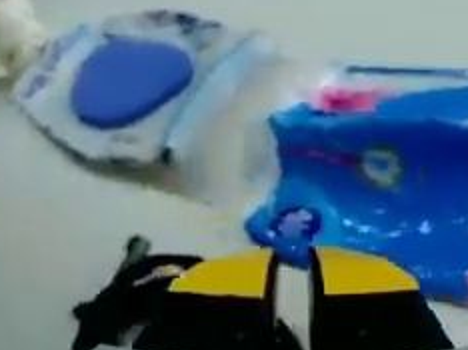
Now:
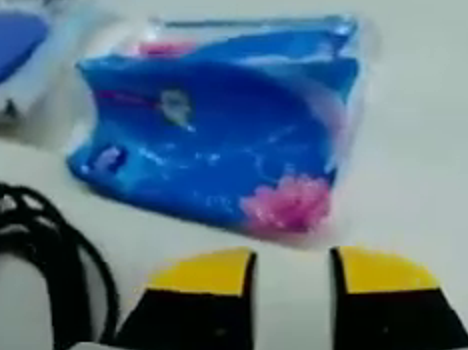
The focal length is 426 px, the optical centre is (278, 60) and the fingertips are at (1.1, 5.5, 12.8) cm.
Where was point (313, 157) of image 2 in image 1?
out of view
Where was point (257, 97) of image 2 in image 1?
out of view
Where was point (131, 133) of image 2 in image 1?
[324, 193]
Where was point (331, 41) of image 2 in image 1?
out of view
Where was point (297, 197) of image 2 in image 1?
out of view
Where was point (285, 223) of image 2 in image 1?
out of view
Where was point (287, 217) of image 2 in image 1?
out of view
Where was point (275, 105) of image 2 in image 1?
out of view
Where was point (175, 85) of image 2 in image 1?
[383, 144]
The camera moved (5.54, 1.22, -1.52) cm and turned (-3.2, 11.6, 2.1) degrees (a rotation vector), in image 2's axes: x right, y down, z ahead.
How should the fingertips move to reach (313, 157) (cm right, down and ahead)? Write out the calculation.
In image 1: out of view, so can't triangulate
Depth by eye ≈ 16.0 cm
Right of the camera = (x - centre x) * depth / focal length = (313 - 278) * 16.0 / 426 = 1.3 cm
Down from the camera = (y - centre y) * depth / focal length = (157 - 60) * 16.0 / 426 = 3.6 cm
Offset = (right, down, depth) - fingertips = (1.3, 3.6, 16.0) - (1.1, 5.5, 12.8) = (0.2, -1.9, 3.2) cm
Between the fingers? no
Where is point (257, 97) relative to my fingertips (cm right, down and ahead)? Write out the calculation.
In image 1: out of view, so can't triangulate
Depth by eye ≈ 17.5 cm
Right of the camera = (x - centre x) * depth / focal length = (257 - 278) * 17.5 / 426 = -0.9 cm
Down from the camera = (y - centre y) * depth / focal length = (97 - 60) * 17.5 / 426 = 1.5 cm
Offset = (right, down, depth) - fingertips = (-0.9, 1.5, 17.5) - (1.1, 5.5, 12.8) = (-2.0, -4.0, 4.7) cm
Between the fingers? no
